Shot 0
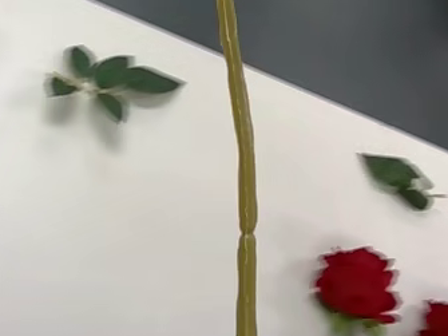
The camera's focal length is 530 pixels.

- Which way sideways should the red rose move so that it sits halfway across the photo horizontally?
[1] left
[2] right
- 1
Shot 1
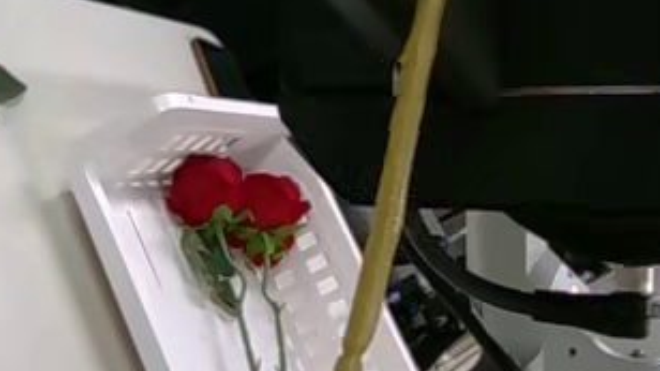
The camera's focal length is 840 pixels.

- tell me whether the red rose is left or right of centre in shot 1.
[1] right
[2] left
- 2
